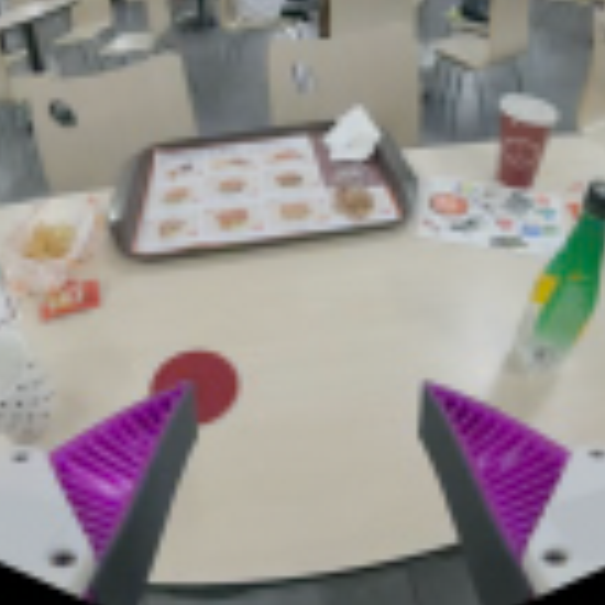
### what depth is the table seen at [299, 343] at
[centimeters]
50.2

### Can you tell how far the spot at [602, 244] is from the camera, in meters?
0.330

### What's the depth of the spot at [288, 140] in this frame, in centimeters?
78.0

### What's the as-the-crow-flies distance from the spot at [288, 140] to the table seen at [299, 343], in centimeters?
42.2

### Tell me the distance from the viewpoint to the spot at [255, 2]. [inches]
94.2

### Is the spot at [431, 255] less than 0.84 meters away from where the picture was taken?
Yes

